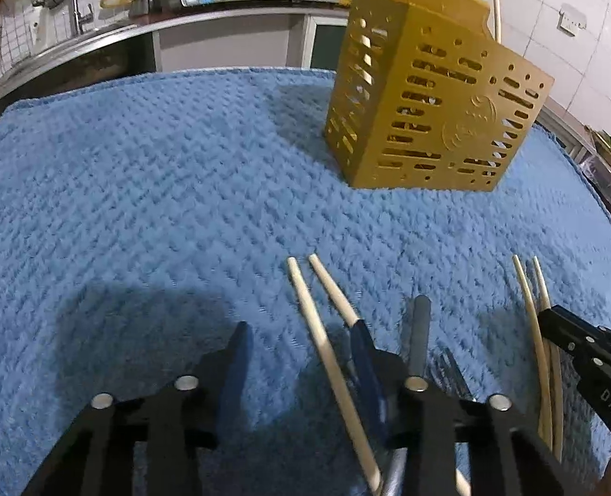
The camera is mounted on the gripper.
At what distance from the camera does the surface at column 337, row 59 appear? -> 45.5 inches
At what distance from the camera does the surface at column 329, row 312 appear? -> 5.6 inches
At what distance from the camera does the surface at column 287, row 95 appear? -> 10.9 inches
